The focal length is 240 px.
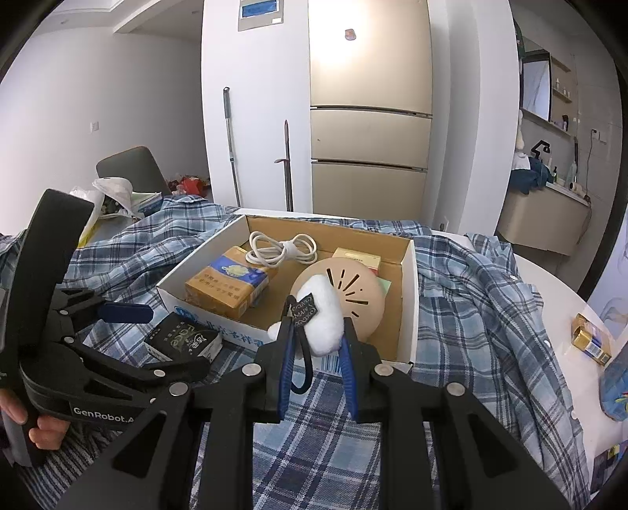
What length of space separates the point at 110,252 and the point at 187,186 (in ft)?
9.067

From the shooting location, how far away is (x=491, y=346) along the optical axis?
181 mm

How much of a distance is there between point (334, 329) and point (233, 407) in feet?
0.185

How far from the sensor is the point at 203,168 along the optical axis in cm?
319.8

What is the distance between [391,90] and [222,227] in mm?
886

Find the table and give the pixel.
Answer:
(550, 283)

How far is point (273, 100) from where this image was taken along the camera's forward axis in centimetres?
131.2

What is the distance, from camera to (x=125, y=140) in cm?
179.2

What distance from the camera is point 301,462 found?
4.78 inches

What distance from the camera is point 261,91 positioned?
128.8 centimetres

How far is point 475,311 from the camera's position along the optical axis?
0.220 m

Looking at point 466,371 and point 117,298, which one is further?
point 117,298

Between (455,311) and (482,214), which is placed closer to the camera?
(455,311)

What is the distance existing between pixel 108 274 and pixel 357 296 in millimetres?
344

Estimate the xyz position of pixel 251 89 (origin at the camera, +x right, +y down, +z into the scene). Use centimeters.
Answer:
(-41.7, -116.7, 128.5)

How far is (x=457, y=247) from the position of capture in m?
0.278

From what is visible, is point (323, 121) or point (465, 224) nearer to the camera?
point (323, 121)

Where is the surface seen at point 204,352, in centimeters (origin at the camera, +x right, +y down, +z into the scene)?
(-8.8, 7.3, 17.3)
